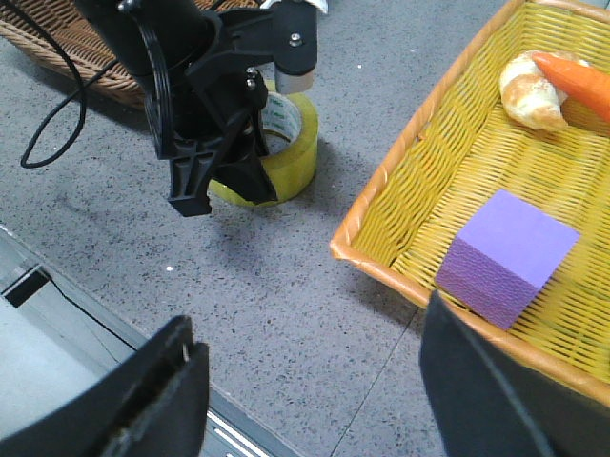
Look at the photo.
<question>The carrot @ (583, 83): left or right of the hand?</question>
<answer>Right.</answer>
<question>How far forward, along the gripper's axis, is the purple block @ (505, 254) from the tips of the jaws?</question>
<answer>176 millimeters.</answer>
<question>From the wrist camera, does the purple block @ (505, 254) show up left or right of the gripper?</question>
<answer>Right.</answer>
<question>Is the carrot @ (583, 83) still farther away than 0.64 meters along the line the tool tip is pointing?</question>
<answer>No.</answer>
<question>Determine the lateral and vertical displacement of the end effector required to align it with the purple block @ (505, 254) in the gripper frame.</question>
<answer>Right 125 millimeters and down 57 millimeters.</answer>
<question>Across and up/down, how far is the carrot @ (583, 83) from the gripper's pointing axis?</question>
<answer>Right 243 millimeters and up 35 millimeters.</answer>
